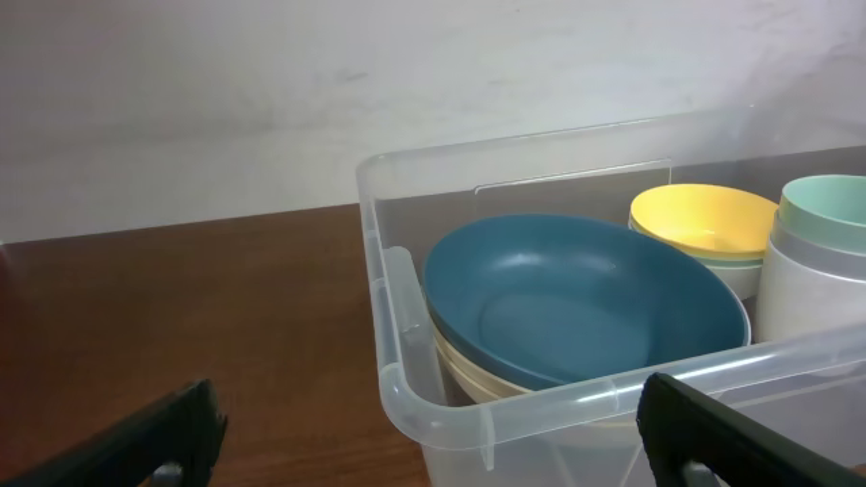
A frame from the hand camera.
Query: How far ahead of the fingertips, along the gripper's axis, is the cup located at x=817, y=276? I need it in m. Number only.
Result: 0.148
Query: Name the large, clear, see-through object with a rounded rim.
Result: It is a plastic storage bin.
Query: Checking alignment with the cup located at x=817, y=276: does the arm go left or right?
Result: right
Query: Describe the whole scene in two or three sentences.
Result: A clear plastic bin holding stacked bowls and cups in several colours sits on a dark brown wooden surface. A plain whitish wall is behind it. Two dark gripper fingers reach in from the bottom of the view.
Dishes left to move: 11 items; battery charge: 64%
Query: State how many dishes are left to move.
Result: There are 11 items left to move.
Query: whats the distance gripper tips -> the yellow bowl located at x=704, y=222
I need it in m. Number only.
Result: 0.407
